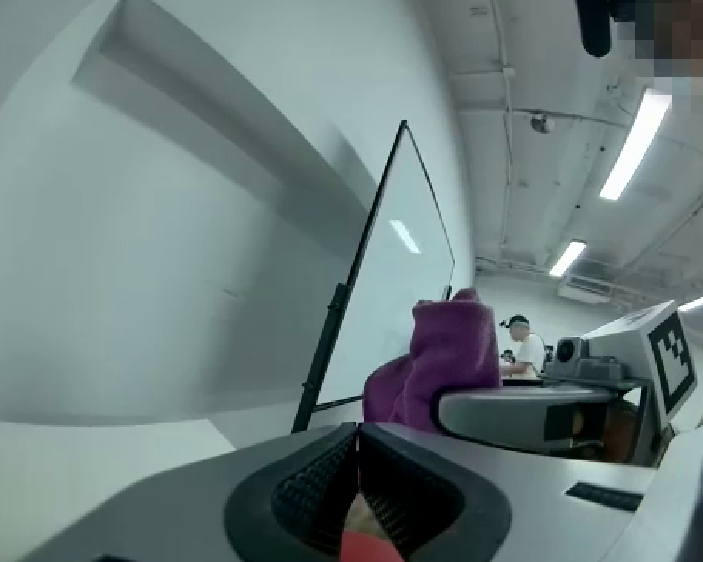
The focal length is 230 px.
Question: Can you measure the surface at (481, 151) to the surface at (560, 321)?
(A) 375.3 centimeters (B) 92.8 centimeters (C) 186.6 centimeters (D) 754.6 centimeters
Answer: A

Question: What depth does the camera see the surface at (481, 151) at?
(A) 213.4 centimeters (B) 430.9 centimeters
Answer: A

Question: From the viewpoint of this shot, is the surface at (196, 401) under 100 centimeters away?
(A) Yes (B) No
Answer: A

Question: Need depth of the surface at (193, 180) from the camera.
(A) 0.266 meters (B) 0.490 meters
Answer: B

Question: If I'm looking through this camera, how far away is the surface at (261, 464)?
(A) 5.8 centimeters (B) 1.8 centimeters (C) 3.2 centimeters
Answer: A

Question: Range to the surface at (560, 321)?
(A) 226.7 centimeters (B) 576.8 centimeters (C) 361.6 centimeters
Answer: C

